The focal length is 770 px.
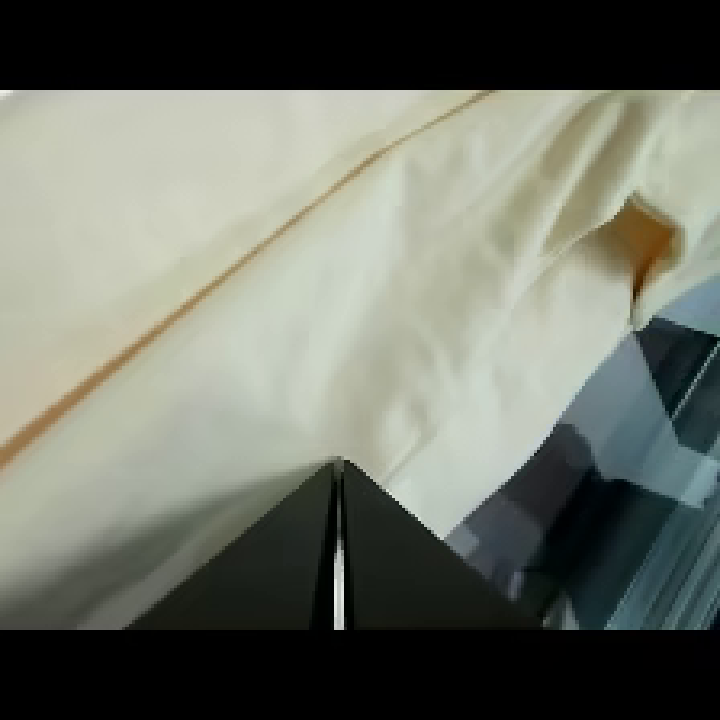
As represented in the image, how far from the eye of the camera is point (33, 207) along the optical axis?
0.415 feet

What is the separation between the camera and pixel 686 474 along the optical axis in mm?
435
